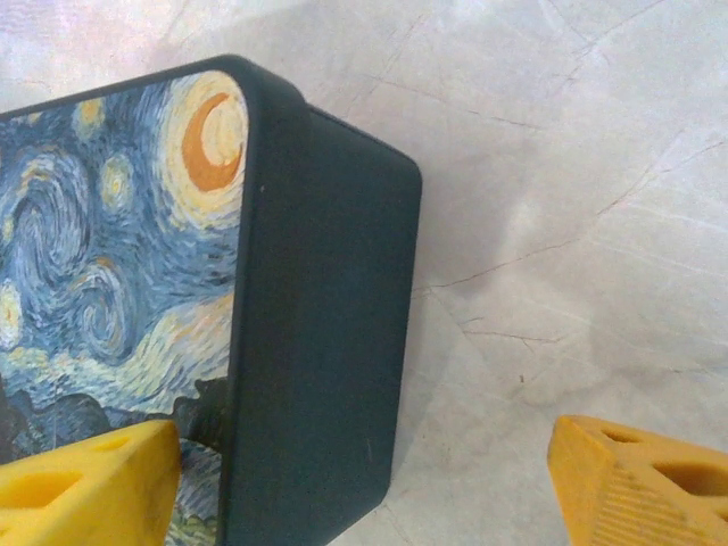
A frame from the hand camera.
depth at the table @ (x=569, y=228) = 12.2 cm
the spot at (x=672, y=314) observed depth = 10.9 cm
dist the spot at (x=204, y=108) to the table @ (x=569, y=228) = 9.7 cm
